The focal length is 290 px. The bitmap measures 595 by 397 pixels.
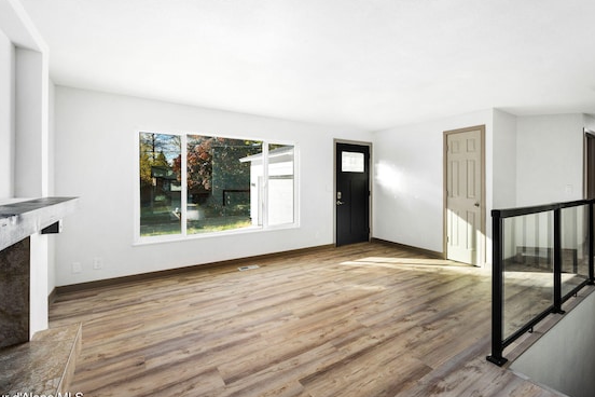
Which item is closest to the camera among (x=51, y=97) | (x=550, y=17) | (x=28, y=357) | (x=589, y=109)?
(x=28, y=357)

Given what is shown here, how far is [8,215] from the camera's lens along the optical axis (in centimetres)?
83

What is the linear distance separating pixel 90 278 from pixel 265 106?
3.15m

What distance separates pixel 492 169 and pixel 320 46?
3356 millimetres

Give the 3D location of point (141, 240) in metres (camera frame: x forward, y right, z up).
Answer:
(4.03, -2.07, -0.55)

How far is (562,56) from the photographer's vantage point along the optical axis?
234 centimetres

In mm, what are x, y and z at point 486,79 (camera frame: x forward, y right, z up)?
(2934, 2070, 1300)

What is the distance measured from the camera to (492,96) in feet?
11.5

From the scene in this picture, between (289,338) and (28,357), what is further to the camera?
(289,338)

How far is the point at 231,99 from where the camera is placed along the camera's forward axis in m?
3.93

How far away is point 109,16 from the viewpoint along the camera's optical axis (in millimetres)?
2029

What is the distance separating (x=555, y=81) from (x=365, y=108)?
2234 millimetres

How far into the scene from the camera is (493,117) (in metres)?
4.04

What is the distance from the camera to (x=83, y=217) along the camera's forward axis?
12.0 feet

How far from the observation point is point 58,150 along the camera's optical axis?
3517 mm

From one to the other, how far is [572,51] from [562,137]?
2844 millimetres

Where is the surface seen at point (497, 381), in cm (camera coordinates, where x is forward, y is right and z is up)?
(184, 132, -120)

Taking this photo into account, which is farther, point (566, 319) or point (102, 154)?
point (102, 154)

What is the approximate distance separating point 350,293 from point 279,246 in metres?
2.02

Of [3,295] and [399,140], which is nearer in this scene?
[3,295]

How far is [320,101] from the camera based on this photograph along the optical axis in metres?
3.95

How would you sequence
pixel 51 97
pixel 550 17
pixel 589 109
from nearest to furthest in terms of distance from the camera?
pixel 550 17, pixel 51 97, pixel 589 109

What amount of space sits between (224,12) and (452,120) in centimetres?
409
